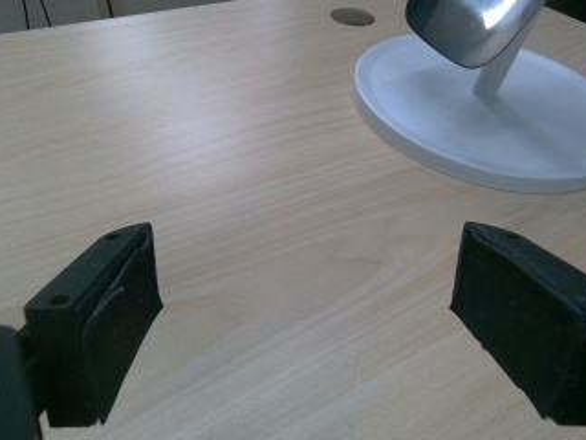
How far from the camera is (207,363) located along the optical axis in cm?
17.0

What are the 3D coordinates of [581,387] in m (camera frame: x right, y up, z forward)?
(0.047, -0.027, 0.068)

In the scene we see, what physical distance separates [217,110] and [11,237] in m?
0.16

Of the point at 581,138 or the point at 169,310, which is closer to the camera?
the point at 169,310

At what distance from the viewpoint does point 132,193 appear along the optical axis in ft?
0.76

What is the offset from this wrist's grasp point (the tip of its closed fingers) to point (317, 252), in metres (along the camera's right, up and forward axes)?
(0.010, -0.011, 0.103)

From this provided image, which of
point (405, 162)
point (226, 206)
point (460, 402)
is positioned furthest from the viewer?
point (405, 162)

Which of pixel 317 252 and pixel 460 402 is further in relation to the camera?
pixel 317 252

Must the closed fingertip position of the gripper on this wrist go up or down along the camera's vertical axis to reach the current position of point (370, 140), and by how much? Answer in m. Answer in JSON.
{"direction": "up", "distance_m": 0.063}

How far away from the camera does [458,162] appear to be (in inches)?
10.30

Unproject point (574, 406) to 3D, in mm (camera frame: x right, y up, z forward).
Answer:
(47, -31, 69)

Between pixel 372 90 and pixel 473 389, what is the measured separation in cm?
22.0

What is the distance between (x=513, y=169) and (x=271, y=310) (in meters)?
0.18

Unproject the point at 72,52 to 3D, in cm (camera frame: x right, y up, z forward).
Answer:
(-19.4, 14.8, 33.3)

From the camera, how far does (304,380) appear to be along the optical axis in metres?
0.17

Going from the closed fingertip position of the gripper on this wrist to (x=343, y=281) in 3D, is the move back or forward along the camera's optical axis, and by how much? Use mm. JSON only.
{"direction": "forward", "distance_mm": 92}

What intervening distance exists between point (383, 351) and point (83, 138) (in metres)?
0.23

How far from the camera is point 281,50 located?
365mm

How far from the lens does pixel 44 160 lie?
0.794 feet

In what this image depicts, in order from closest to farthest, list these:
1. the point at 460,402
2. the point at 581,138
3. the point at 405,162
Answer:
1. the point at 460,402
2. the point at 405,162
3. the point at 581,138

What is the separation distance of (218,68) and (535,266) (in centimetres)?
31.2

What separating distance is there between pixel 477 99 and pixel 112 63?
29.9 centimetres

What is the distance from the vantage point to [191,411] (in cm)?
15.6

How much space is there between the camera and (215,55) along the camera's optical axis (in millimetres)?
348

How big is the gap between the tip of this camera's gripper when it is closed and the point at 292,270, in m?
0.10

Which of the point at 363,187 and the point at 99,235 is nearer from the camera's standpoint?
the point at 99,235

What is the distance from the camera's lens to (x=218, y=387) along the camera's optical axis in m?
0.16
